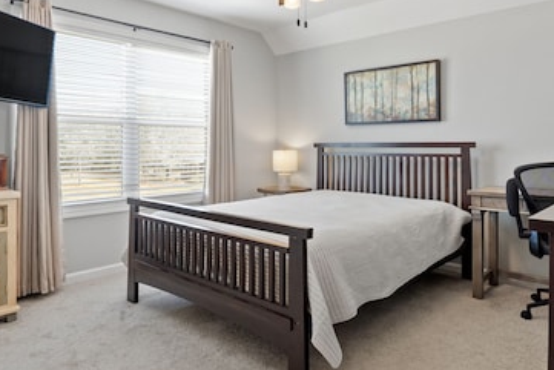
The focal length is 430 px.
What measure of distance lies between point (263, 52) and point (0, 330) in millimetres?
3927

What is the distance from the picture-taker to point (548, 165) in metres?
2.86

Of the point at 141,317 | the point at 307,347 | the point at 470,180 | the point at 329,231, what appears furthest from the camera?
the point at 470,180

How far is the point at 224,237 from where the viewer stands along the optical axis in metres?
2.71

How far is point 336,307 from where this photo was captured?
2.39 metres

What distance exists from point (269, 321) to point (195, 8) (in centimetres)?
339

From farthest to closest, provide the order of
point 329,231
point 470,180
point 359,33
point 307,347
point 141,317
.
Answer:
point 359,33, point 470,180, point 141,317, point 329,231, point 307,347

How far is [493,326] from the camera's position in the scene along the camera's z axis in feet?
9.58

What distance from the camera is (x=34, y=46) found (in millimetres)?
3254

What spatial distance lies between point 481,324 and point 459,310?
259mm

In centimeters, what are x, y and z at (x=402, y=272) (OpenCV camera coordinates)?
(87, 59, 298)

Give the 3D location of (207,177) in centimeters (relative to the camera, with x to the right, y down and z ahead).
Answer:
(-74, -10, 479)

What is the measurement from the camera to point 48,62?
3.34m

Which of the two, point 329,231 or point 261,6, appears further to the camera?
point 261,6

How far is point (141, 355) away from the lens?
2.63 m

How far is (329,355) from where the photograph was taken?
2.18 metres

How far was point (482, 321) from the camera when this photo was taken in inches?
118

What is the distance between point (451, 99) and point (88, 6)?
3507mm

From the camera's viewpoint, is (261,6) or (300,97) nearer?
(261,6)

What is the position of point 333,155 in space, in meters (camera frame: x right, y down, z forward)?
(0.67, -0.35, 4.98)

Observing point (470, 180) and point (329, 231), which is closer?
point (329, 231)

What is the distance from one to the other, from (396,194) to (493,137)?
107 cm

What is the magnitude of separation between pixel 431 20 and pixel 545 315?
9.07 feet
